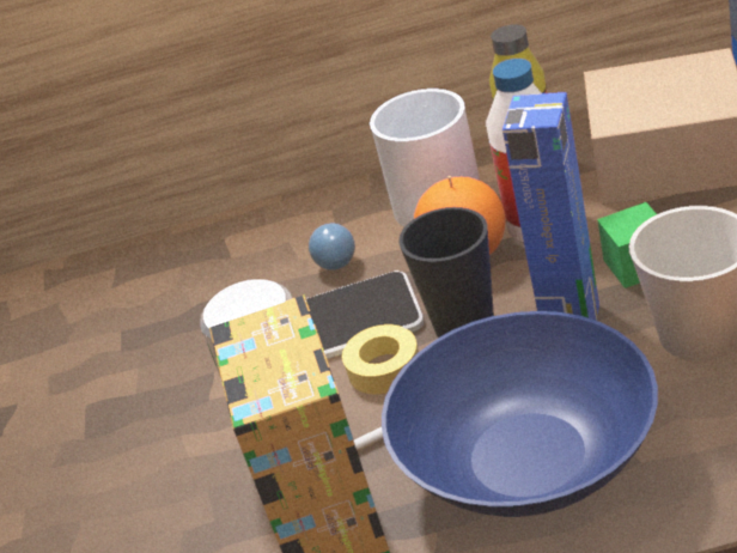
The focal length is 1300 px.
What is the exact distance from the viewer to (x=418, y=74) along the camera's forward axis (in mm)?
1395

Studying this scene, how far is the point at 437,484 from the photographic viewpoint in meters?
0.86

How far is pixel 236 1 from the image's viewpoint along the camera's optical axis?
51.75 inches

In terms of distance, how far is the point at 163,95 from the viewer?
1360 mm

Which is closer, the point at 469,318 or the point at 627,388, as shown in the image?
the point at 627,388

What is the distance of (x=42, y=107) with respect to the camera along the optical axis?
1.35 meters

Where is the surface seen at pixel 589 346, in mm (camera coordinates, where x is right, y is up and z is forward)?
(153, -49, 906)

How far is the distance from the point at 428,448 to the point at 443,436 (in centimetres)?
1.9

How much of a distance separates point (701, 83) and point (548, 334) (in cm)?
30.1

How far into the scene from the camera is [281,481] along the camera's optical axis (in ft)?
2.41

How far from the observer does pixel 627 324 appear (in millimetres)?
973

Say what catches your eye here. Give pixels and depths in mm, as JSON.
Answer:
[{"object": "bowl", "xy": [521, 412], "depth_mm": 919}, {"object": "mug", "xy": [425, 153], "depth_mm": 1075}, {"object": "box", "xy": [305, 460], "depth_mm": 731}, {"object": "cup", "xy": [451, 278], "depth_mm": 946}]

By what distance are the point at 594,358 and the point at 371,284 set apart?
9.11 inches

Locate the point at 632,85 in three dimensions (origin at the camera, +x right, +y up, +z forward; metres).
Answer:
(0.225, 0.163, 1.108)

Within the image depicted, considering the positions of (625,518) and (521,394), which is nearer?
(625,518)

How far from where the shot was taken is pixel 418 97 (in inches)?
44.53

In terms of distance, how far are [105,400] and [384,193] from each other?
32.2cm
